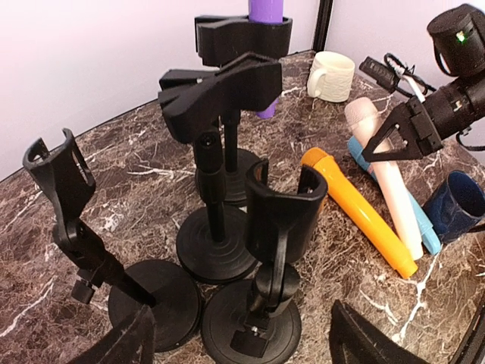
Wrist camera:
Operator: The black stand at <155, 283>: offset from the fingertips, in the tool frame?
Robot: It's 10 cm left, 13 cm down and 14 cm forward.
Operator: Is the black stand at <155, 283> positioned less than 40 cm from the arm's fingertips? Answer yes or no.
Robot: Yes.
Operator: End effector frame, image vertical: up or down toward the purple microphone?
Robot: Up, in its own frame.
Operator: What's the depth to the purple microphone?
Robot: Depth: 20 cm.
